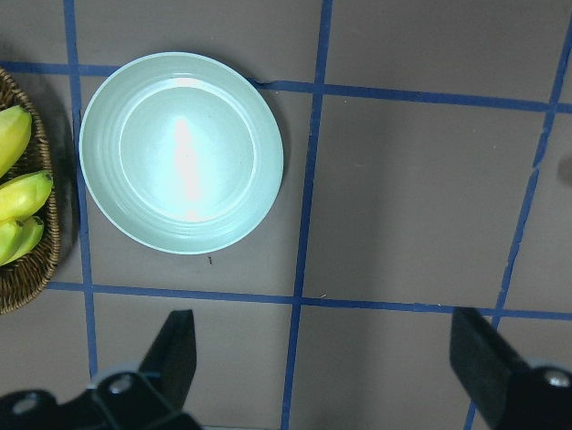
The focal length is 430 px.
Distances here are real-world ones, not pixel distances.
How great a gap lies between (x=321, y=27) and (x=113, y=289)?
35.8 cm

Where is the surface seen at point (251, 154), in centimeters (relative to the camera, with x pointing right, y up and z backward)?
(-3.4, 6.1, -43.1)

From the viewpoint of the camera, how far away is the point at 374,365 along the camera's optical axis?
52.5cm

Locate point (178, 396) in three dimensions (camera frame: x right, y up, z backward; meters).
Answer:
(-0.032, -0.053, -0.126)

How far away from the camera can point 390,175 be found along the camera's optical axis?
0.448 metres

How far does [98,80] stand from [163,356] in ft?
1.237

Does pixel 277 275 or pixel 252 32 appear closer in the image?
pixel 252 32

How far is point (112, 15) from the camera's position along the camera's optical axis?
398 millimetres

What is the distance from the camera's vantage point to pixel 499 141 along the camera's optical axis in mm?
438

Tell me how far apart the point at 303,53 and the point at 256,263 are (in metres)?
0.226

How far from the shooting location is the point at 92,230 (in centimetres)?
46.5

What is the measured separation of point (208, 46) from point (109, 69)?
99 mm

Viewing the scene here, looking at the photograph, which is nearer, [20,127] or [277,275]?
[20,127]

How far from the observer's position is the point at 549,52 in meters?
0.412

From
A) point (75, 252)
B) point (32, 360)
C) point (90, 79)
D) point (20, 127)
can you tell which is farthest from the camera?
point (32, 360)

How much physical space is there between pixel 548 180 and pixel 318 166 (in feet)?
0.814

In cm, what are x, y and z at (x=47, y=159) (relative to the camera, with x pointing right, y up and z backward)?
(-22.4, 5.2, -40.2)

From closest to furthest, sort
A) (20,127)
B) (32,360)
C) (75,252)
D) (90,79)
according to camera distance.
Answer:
(20,127), (90,79), (75,252), (32,360)

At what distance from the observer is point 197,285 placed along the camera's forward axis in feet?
1.601

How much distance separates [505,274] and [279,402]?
12.42 inches

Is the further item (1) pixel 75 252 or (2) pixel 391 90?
(1) pixel 75 252

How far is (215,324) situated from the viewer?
504 mm

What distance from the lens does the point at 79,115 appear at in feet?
1.400
